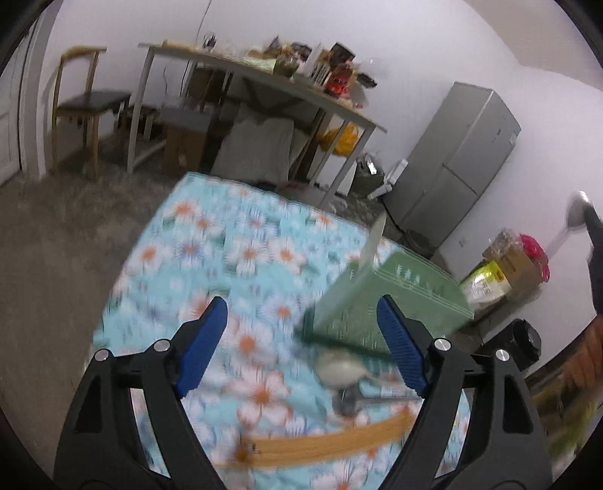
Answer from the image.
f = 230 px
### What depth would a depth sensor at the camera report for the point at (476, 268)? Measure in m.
1.35 m

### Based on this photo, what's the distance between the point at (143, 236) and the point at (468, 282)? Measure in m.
1.72 m

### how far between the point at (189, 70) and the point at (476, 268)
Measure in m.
2.58 m

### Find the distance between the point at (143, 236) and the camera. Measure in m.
0.27 m

